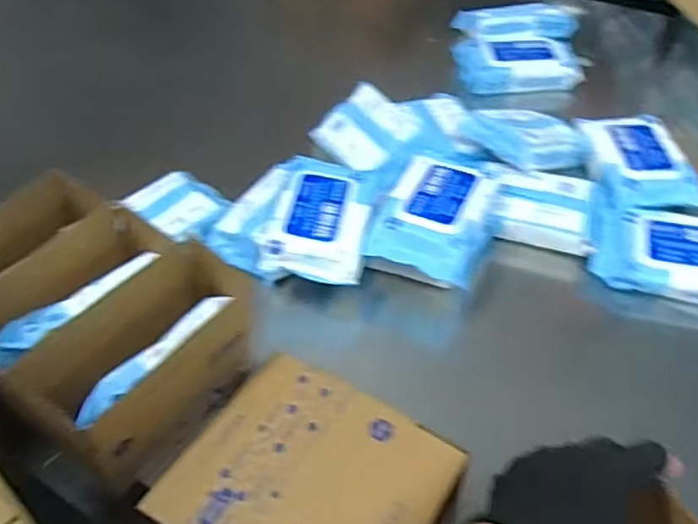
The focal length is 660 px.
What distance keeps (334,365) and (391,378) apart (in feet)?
0.244

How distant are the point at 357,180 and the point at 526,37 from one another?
480mm

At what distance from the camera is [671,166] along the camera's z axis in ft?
2.717

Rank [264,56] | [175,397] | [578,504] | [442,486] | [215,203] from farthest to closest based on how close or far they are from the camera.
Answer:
[264,56] > [215,203] > [175,397] > [442,486] > [578,504]

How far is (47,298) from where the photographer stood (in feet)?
2.038

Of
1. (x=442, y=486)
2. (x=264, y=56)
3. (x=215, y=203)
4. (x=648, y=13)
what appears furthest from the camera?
(x=264, y=56)

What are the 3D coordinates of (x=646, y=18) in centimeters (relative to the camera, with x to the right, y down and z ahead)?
(58.4, -48.1, 131.5)

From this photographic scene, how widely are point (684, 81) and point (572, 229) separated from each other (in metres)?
0.724

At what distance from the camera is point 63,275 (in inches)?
24.75

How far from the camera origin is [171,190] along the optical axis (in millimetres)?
805

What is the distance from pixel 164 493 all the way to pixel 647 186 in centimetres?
63.9

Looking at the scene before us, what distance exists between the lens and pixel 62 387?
1.776 ft

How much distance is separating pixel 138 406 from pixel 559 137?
24.68 inches

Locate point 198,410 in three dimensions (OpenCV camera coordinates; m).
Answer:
(-0.143, 0.139, 0.625)

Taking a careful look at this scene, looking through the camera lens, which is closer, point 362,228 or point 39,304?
point 39,304

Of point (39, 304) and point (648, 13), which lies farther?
point (648, 13)

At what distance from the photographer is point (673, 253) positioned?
729 mm

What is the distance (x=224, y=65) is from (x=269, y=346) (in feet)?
5.670

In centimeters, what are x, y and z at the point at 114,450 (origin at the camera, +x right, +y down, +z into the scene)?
(-18.7, 14.9, 52.7)

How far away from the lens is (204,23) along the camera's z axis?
7.234ft

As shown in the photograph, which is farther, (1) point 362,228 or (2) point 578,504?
(1) point 362,228

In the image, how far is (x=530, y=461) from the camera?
45.7 centimetres

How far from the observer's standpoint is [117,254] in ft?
2.193
